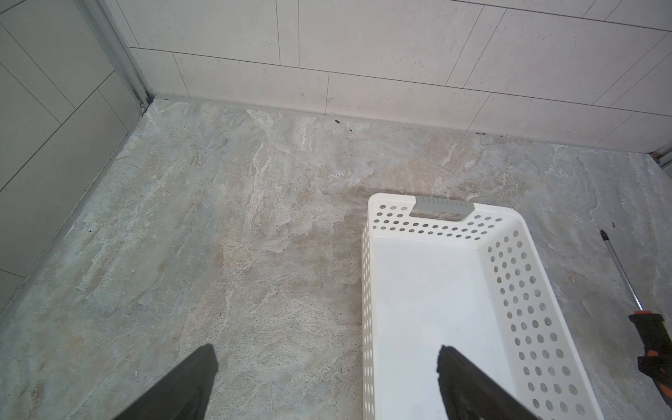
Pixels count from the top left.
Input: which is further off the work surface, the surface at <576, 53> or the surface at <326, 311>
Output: the surface at <576, 53>
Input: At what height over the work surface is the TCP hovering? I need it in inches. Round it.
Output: 8 inches
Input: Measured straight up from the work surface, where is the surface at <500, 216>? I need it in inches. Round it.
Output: 2 inches
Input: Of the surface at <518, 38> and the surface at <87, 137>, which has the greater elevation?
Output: the surface at <518, 38>
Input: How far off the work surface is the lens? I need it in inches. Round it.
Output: 13 inches
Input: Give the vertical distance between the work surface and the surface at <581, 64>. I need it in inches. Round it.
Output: 5 inches
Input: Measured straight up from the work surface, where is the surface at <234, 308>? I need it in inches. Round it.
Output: 0 inches
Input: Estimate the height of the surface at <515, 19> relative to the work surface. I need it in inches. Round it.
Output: 7 inches
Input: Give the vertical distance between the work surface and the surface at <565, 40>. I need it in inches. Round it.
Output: 6 inches
